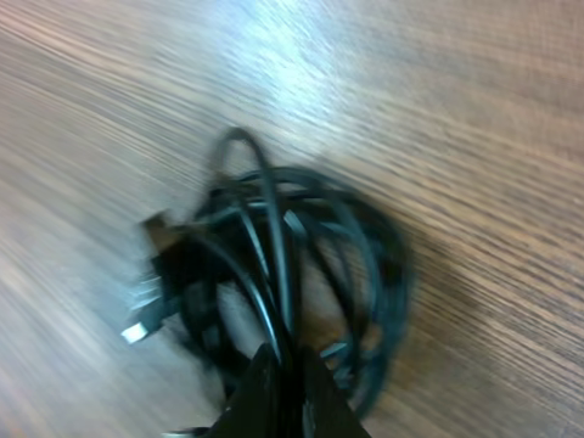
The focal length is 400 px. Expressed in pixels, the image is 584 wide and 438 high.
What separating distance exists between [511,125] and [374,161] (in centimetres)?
4.6

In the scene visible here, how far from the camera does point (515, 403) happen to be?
0.424 ft

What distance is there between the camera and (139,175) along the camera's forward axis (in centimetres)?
19.8

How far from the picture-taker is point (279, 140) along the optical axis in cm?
16.2

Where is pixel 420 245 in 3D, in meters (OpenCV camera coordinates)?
(0.045, 0.009, 0.140)

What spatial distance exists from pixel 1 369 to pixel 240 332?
0.20m

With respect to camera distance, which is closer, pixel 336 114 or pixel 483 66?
pixel 483 66

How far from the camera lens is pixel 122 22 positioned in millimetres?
197

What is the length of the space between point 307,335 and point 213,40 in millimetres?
133

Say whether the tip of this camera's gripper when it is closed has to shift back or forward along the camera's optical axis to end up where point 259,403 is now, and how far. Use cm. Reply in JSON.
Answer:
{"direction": "back", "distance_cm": 3.0}

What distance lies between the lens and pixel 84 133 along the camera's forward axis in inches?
8.43

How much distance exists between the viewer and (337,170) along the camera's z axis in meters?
0.15

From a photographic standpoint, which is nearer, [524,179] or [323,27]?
[524,179]

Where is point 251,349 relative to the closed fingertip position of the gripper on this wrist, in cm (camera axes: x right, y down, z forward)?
(-1.7, 2.2, 7.5)

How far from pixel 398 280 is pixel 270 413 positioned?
0.09m

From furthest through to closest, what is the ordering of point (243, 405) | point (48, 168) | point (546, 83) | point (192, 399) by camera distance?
point (48, 168), point (192, 399), point (546, 83), point (243, 405)

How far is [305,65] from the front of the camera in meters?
0.15

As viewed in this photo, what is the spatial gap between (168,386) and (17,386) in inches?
5.32

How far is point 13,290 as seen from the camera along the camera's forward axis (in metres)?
0.25

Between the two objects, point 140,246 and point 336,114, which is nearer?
point 336,114

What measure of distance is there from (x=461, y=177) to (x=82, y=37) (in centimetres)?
20.6

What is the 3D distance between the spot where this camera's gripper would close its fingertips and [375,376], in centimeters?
6.5

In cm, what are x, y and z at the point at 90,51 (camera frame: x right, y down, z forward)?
(-10.8, -9.0, 20.9)

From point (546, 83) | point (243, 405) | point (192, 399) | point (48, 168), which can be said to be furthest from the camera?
point (48, 168)

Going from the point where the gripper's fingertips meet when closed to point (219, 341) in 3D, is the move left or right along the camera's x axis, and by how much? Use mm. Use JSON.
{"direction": "left", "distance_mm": 30}

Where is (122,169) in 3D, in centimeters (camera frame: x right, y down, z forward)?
(-8.8, -2.5, 20.3)

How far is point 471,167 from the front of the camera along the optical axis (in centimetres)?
13.1
